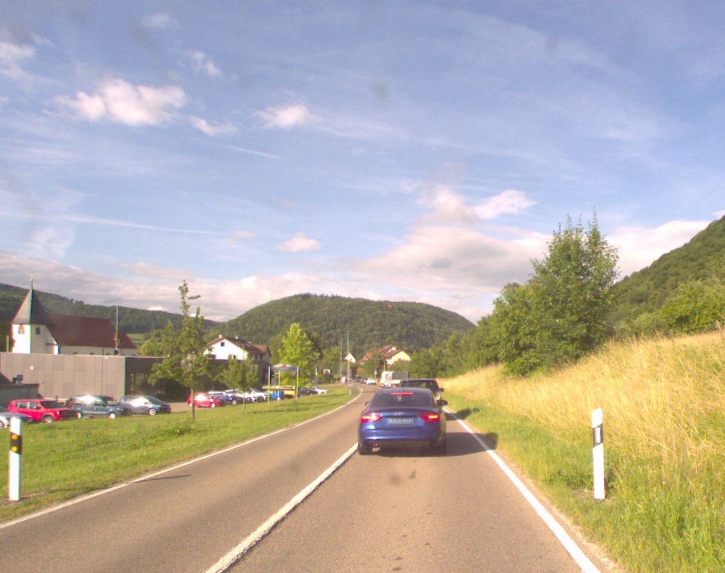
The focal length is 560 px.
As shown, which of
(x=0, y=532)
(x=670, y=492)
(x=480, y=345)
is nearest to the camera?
(x=670, y=492)

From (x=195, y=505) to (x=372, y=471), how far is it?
3.26 m

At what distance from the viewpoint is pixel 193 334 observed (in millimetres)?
29897

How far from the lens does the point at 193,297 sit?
101 ft

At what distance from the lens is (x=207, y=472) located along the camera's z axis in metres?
9.54

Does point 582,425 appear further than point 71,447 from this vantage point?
No

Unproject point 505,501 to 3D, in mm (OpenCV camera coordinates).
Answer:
(1791, 2630, 6458)

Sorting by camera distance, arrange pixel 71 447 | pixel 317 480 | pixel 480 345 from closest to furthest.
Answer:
pixel 317 480 → pixel 71 447 → pixel 480 345

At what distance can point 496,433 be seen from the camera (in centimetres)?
1370

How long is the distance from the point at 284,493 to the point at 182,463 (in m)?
4.12

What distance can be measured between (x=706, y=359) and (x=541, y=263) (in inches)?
594

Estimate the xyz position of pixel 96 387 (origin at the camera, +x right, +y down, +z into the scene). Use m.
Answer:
(-28.57, 11.29, 64.87)

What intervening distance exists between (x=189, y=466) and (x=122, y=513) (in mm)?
3433

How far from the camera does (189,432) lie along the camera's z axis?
2029 cm

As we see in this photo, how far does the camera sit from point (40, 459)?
15823 millimetres

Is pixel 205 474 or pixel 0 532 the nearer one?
pixel 0 532

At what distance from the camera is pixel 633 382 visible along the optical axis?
1257 centimetres

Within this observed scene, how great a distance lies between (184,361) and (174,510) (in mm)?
24780

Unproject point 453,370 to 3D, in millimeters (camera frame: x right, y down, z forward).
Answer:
(11420, 10136, 66675)

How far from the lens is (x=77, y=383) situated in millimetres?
65282

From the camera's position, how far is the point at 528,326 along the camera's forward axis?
90.9 feet

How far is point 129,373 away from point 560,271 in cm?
5341

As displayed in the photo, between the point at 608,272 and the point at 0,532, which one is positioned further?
the point at 608,272
